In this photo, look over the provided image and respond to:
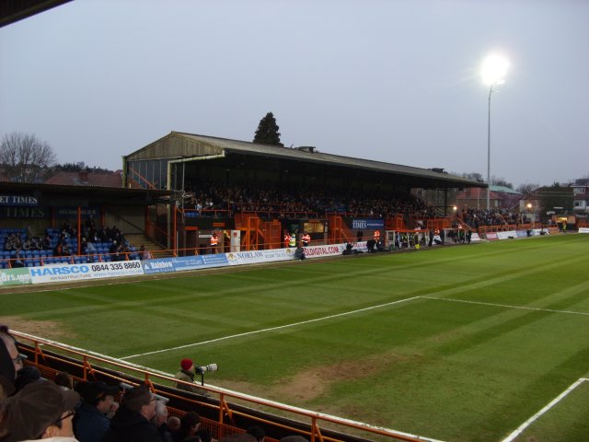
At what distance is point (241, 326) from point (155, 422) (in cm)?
1247

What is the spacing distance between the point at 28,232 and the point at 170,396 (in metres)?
29.6

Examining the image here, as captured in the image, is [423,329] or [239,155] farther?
[239,155]

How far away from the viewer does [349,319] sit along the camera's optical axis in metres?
19.8

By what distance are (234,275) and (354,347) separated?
1744cm

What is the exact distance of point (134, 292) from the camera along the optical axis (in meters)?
25.8

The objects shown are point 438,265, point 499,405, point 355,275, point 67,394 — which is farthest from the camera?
point 438,265

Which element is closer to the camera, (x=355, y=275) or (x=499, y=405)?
(x=499, y=405)

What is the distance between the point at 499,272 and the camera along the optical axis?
3478 cm

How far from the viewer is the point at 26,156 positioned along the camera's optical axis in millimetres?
78250

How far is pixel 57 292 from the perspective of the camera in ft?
84.0

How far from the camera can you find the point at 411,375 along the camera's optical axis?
519 inches

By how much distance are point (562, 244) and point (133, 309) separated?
5150 cm

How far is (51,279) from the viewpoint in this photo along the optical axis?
2819cm

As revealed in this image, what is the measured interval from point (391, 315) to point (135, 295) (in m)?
11.8

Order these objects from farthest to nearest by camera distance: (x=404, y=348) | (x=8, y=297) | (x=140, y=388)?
1. (x=8, y=297)
2. (x=404, y=348)
3. (x=140, y=388)

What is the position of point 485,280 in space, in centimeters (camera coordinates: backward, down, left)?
(-3075, 336, -1081)

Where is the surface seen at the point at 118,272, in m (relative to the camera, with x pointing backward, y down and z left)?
(-30.80, 2.90, 9.99)

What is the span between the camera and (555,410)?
1084 centimetres

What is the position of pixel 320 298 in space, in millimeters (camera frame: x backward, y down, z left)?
(-24406, 3493, -1178)

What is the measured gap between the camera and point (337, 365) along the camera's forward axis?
1403 centimetres

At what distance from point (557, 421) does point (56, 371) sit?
918cm

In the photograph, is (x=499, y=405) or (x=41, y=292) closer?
(x=499, y=405)
